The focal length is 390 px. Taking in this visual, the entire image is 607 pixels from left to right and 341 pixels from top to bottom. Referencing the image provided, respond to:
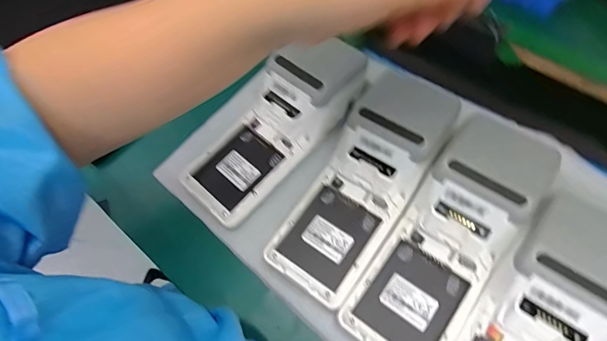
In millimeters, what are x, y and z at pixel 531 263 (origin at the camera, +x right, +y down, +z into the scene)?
(154, 63, 260)

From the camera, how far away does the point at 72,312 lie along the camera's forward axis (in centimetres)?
20.4

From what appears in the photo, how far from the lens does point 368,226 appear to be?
13.19 inches

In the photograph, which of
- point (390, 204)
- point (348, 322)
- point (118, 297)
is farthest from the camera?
point (390, 204)

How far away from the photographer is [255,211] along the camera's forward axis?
1.175ft

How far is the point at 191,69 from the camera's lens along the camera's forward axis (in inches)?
9.32

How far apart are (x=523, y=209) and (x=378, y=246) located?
0.11 meters

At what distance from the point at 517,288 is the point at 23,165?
0.32 meters

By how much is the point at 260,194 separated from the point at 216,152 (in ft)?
0.22

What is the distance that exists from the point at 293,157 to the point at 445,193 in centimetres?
14.1

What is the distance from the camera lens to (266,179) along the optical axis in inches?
14.12

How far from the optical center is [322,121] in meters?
0.37

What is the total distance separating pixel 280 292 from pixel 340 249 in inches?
2.45

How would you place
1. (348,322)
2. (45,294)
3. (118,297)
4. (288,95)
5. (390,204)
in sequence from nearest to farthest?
(45,294)
(118,297)
(348,322)
(390,204)
(288,95)

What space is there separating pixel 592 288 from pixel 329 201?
0.20 metres

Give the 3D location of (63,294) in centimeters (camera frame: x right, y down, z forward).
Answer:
(-13.1, 6.8, 21.1)

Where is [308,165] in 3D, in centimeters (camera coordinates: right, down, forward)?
(0.5, -0.5, 37.1)

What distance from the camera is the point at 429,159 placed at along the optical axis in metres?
0.31

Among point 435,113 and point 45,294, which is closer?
point 45,294

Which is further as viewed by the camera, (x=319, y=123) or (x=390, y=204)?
(x=319, y=123)

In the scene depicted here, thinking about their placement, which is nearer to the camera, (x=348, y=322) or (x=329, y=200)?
(x=348, y=322)

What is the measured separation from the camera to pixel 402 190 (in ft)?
1.07

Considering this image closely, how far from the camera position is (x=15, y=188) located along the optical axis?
0.21 meters
